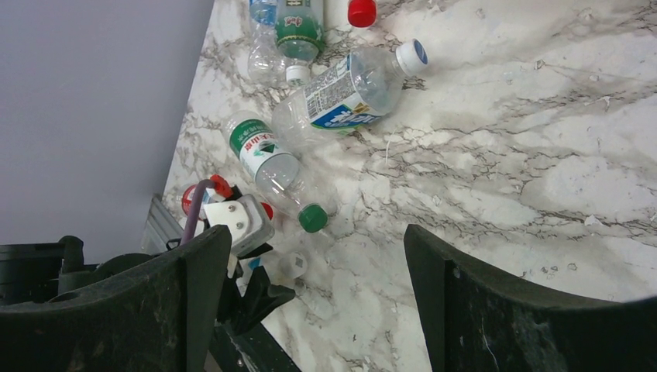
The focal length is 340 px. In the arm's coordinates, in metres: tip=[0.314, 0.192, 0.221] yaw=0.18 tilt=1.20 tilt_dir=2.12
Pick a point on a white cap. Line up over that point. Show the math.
White cap: pixel (411, 53)
Going straight down, the gripper lands at: (478, 237)
Offset right in the image ≈ -0.028 m
Offset up in the image ≈ 0.168 m
Image right, in the arm's axes = (cos(yaw), sin(yaw)) = (cos(0.18), sin(0.18)) = (0.984, 0.179)
Image up, in the arm's axes = (-sin(yaw), cos(yaw)) = (-0.179, 0.984)
Move = offset right * image right + offset up * image up = -0.028 * (0.984, 0.179) + 0.168 * (-0.179, 0.984) = (-0.058, 0.160) m
New position = tip + move = (0.314, 0.192) + (-0.058, 0.160) = (0.256, 0.352) m
Distance to move = sqrt((-0.058)^2 + 0.160^2) = 0.170 m
Lined up before moving (within 0.02 m)? 0.170 >= 0.02, so no
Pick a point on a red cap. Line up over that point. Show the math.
Red cap: pixel (361, 17)
Going straight down, the gripper lands at: (478, 237)
Offset right in the image ≈ -0.090 m
Offset up in the image ≈ 0.241 m
Image right, in the arm's axes = (cos(yaw), sin(yaw)) = (cos(0.18), sin(0.18)) = (0.984, 0.179)
Image up, in the arm's axes = (-sin(yaw), cos(yaw)) = (-0.179, 0.984)
Move = offset right * image right + offset up * image up = -0.090 * (0.984, 0.179) + 0.241 * (-0.179, 0.984) = (-0.132, 0.221) m
New position = tip + move = (0.314, 0.192) + (-0.132, 0.221) = (0.182, 0.413) m
Distance to move = sqrt((-0.132)^2 + 0.221^2) = 0.257 m
Lined up before moving (within 0.02 m)? 0.257 >= 0.02, so no
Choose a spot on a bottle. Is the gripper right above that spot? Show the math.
Bottle: pixel (349, 96)
Going straight down, the gripper lands at: (478, 237)
Offset right in the image ≈ -0.091 m
Offset up in the image ≈ 0.141 m
Image right, in the arm's axes = (cos(yaw), sin(yaw)) = (cos(0.18), sin(0.18)) = (0.984, 0.179)
Image up, in the arm's axes = (-sin(yaw), cos(yaw)) = (-0.179, 0.984)
Move = offset right * image right + offset up * image up = -0.091 * (0.984, 0.179) + 0.141 * (-0.179, 0.984) = (-0.115, 0.122) m
New position = tip + move = (0.314, 0.192) + (-0.115, 0.122) = (0.199, 0.314) m
Distance to move = sqrt((-0.115)^2 + 0.122^2) = 0.168 m
Lined up (within 0.02 m)? 0.168 >= 0.02, so no
